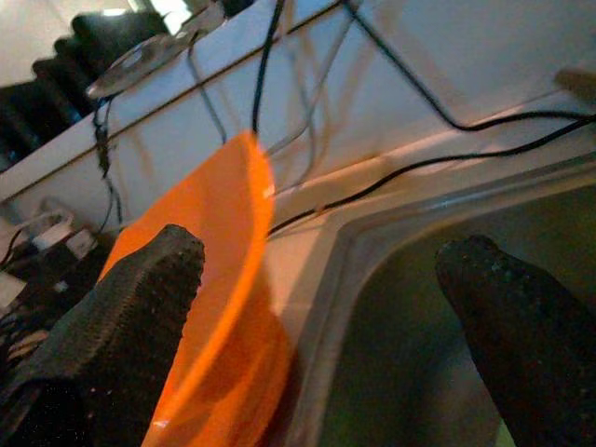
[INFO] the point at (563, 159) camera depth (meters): 0.323
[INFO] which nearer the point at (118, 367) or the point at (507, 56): point at (118, 367)
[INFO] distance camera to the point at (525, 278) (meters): 0.075
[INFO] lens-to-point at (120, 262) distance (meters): 0.080
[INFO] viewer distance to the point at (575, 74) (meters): 0.269
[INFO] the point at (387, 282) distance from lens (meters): 0.326
